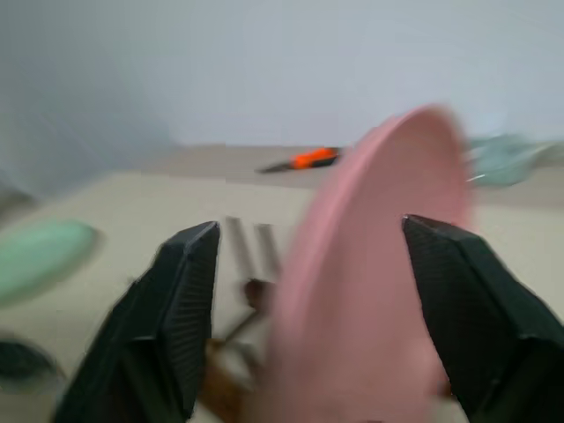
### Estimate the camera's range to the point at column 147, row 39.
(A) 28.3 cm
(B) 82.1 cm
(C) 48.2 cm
(B)

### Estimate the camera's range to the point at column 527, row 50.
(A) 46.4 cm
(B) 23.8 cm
(A)

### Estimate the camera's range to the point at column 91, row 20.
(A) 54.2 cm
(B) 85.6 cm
(B)

